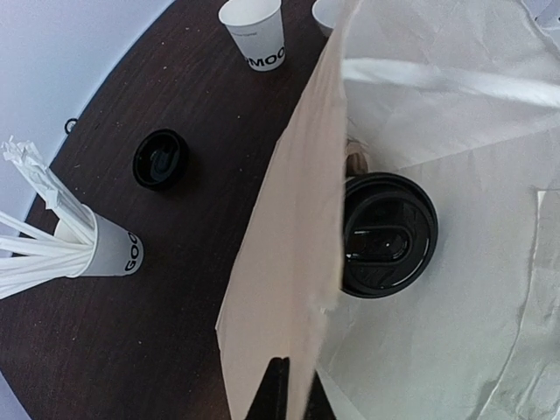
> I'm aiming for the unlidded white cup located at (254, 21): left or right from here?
Left
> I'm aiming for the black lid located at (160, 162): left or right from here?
Left
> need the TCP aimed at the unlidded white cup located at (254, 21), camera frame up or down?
Up
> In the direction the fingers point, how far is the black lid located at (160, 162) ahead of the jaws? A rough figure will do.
Approx. 33 cm
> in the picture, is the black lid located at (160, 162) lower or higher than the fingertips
Higher
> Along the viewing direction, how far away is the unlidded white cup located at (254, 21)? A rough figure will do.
Approx. 32 cm
